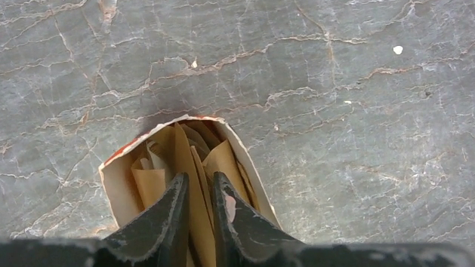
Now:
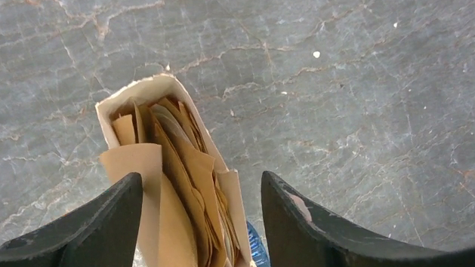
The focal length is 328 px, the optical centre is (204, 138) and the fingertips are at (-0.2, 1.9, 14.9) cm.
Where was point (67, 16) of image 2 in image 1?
out of view
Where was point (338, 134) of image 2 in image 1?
[414, 159]
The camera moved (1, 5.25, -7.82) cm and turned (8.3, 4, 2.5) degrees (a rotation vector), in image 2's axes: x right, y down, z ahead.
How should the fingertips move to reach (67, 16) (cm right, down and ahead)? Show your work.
Match in image 1: out of view, so can't triangulate
Depth ≈ 32.2 cm
Right of the camera ≈ -13.6 cm
Down from the camera ≈ -12.2 cm
From the fingertips = (right, down, depth) - fingertips = (-13.6, -12.2, 32.2) - (-0.2, 1.9, 14.9) = (-13.4, -14.1, 17.3) cm
If I closed now, would that point be between the fingertips? no
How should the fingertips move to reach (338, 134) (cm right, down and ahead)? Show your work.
Match in image 1: (414, 159)
Lens distortion: small
With the camera's turn undone = (414, 159) rotated by (-8.3, -4, -2.5) degrees = (388, 197)
Disparity in y = 197 - 134 = 63 px
Pixels from centre = 197 - 138 = 59 px
Depth = (focal length · move down - pixels from centre · move ahead) / disparity = (328 · 5.25 - 59 · (-7.82)) / 63 = (1722 - (-461.38)) / 63 = 2183.38 / 63 = 34.7 cm
Right of the camera = (x - centre x) · depth / focal length = (338 - 204) · 34.7 / 328 = 14.2 cm
Down from the camera = (y - centre y) · depth / focal length = (134 - 138) · 34.7 / 328 = -0.4 cm
From the fingertips = (right, down, depth) - fingertips = (14.2, -0.4, 34.7) - (-0.2, 1.9, 14.9) = (14.4, -2.3, 19.8) cm
If I closed now, would that point be between the fingertips? no
